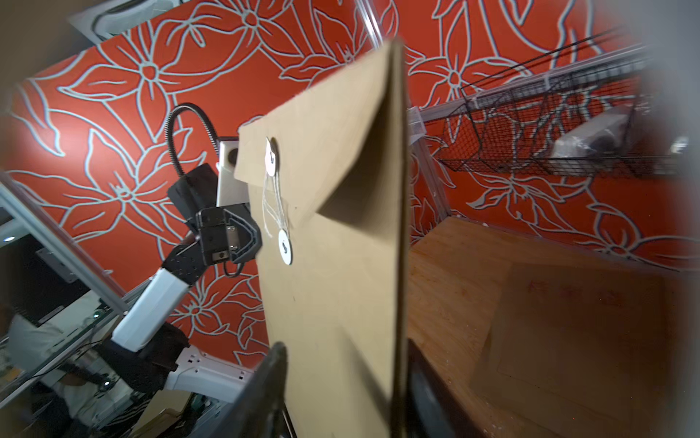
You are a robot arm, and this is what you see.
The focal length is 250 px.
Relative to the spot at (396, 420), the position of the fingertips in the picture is higher.
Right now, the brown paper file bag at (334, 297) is 2 cm from the gripper tips.
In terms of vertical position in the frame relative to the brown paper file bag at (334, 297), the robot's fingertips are further down.
